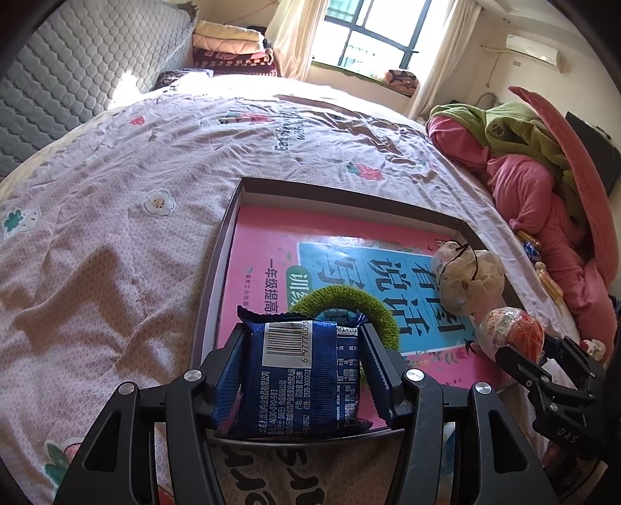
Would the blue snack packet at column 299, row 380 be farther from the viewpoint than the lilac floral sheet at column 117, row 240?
nope
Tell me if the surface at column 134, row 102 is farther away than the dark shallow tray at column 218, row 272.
yep
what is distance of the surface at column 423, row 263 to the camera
23.7 cm
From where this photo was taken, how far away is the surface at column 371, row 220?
26.7 cm
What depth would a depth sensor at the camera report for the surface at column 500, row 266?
18.8 cm
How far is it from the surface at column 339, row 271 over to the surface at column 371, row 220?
9.9 cm
